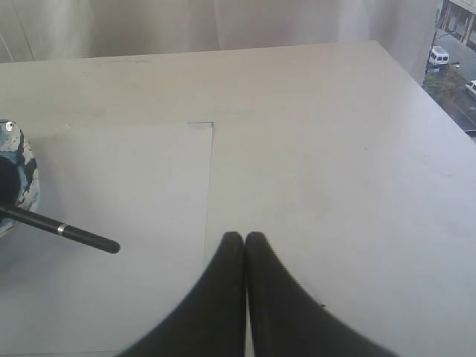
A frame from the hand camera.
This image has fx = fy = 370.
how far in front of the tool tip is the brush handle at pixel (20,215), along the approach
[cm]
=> 17.2 cm
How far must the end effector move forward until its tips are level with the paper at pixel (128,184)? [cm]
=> 26.4 cm
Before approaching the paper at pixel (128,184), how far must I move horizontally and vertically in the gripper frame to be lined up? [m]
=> 0.116 m left, then 0.086 m down
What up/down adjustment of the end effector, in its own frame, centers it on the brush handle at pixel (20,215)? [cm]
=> 7.3 cm down
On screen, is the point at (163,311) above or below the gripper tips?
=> Below
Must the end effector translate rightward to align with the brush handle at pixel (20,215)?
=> No
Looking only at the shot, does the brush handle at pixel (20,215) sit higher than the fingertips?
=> Yes
